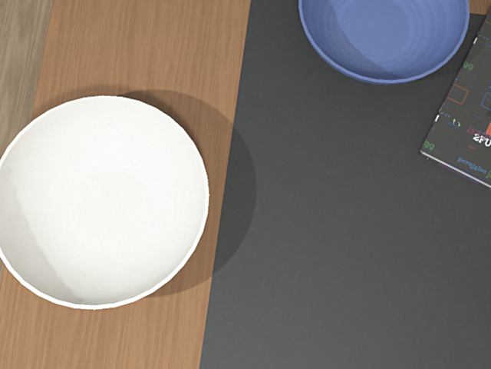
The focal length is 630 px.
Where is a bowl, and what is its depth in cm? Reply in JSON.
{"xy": [100, 202], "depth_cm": 60.4}
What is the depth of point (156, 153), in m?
0.603
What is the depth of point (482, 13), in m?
0.667
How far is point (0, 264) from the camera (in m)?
1.380
